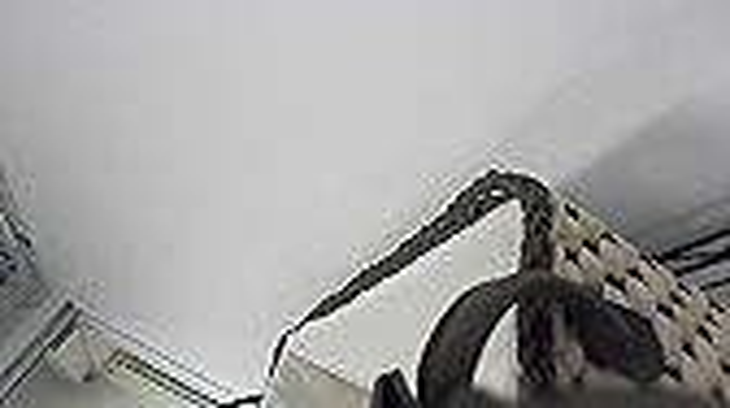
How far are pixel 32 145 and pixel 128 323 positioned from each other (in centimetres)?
84.4

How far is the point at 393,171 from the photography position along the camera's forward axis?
1.140ft

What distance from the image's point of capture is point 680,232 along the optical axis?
11.22 inches

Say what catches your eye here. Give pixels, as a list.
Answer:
- basket [619, 271]

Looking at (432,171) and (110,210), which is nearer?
(432,171)

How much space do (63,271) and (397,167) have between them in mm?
1179

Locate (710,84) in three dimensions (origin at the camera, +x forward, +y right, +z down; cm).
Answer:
(21.4, 20.2, -7.0)

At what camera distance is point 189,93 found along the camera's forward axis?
388 millimetres

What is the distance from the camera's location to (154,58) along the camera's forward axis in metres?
0.374

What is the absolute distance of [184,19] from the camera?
1.070 ft

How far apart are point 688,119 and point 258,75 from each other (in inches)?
12.36

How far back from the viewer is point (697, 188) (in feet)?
0.848

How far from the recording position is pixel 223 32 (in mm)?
319

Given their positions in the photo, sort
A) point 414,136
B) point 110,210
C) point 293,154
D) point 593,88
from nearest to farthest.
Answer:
point 593,88
point 414,136
point 293,154
point 110,210

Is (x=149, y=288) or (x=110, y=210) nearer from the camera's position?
(x=110, y=210)

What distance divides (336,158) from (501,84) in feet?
0.536

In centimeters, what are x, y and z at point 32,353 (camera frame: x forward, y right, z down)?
(126.7, -108.2, 49.3)

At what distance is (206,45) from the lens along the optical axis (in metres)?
0.336
